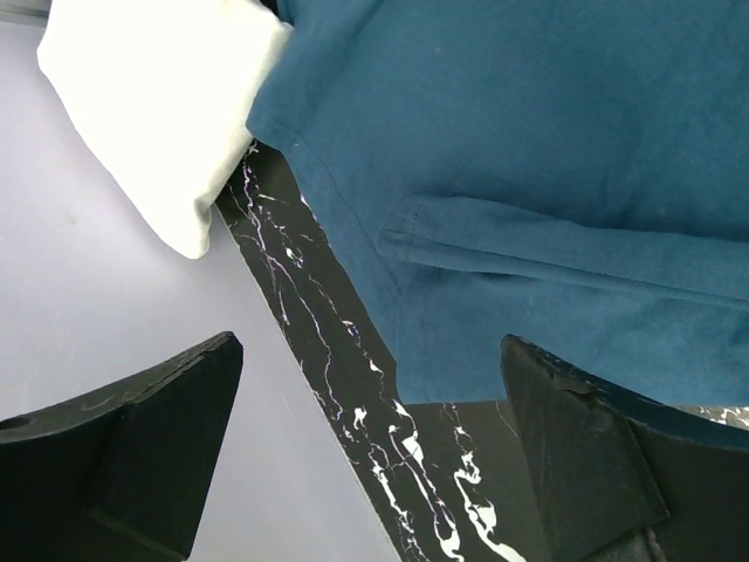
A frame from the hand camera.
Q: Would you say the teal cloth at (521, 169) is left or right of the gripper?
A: Right, judging by the image.
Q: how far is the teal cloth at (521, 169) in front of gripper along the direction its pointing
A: The teal cloth at (521, 169): 10.3 centimeters.
